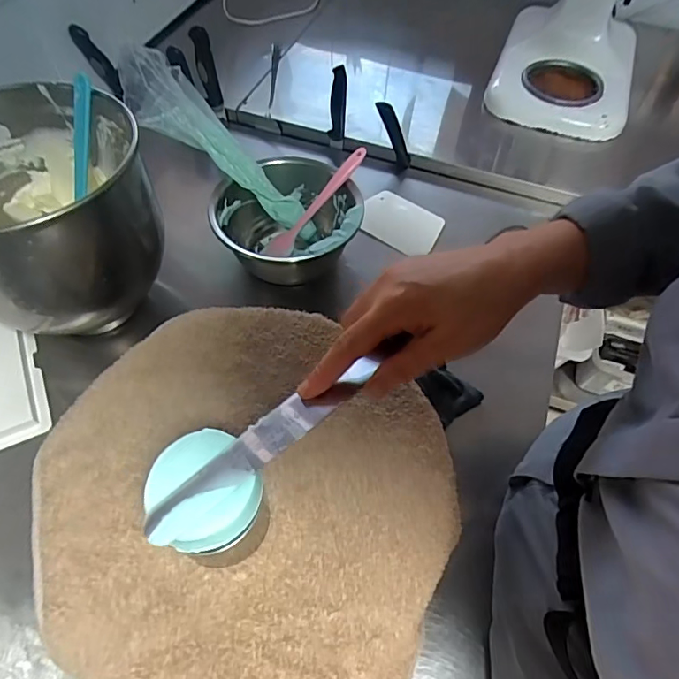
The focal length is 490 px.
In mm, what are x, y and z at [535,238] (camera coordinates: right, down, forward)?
(118, -61, 297)

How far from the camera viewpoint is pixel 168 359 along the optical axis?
1.344 ft

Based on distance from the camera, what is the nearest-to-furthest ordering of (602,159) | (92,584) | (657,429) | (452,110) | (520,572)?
1. (657,429)
2. (92,584)
3. (520,572)
4. (602,159)
5. (452,110)

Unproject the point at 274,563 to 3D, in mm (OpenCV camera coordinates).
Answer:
(-43, 149, 329)

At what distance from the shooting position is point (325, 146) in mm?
786

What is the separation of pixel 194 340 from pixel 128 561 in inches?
6.89

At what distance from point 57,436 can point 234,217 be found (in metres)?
0.359

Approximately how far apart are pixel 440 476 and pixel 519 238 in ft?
0.583

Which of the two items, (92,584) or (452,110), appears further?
(452,110)

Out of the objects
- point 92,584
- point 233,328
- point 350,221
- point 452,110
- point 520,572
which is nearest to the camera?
point 92,584

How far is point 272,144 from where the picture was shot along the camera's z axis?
32.04 inches

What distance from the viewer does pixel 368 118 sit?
0.869 m

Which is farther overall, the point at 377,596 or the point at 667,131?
the point at 667,131

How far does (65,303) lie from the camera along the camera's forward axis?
474 millimetres

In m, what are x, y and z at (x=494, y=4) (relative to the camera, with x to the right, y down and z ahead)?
(0.300, -0.648, 0.955)

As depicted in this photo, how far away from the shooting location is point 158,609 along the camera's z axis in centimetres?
31.0

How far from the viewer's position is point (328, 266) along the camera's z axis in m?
0.620

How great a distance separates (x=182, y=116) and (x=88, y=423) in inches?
15.07

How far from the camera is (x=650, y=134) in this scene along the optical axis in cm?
109.1

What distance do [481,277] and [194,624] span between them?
0.899ft

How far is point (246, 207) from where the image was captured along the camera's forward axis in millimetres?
637

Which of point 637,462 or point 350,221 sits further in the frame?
point 350,221

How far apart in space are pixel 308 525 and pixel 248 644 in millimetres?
79
